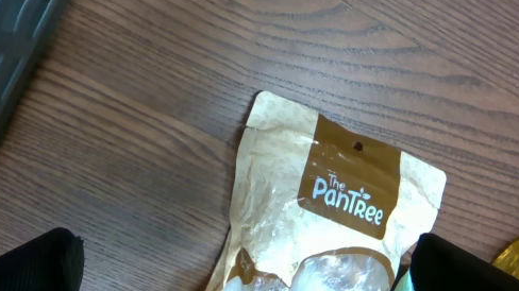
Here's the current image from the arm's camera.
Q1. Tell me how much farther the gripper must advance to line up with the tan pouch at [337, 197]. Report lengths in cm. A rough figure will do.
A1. ~10 centimetres

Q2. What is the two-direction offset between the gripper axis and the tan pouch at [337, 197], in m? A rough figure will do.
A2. right by 0.06 metres / down by 0.06 metres

